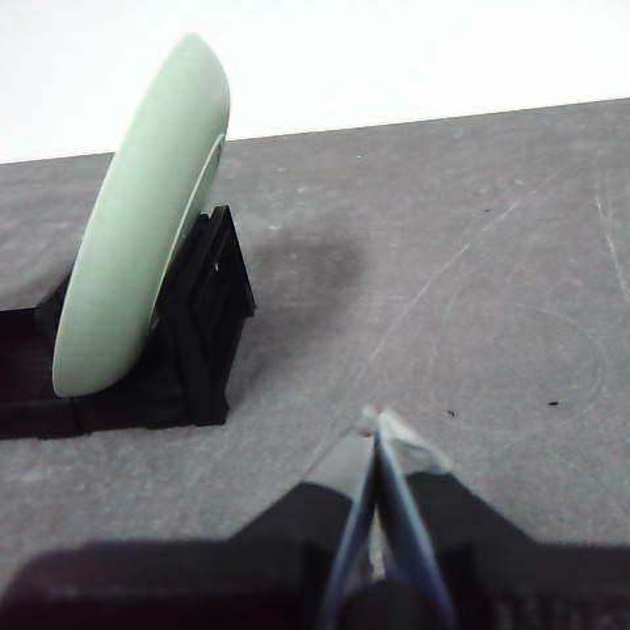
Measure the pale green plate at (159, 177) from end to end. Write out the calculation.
True size ≈ 17.2 cm
Endpoints: (74, 396), (212, 52)
Size in pixels = √((212 − 74)² + (396 − 52)²) = 371 px
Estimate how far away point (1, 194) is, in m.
0.643
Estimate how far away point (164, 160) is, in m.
0.235
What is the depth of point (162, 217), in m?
0.240
